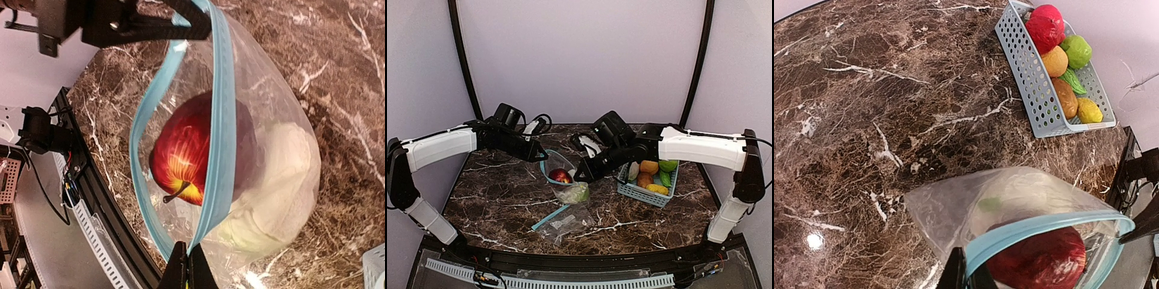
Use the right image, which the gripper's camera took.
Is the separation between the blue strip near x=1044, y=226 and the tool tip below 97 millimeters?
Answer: yes
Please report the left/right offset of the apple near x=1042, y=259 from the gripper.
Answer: right 51 millimeters
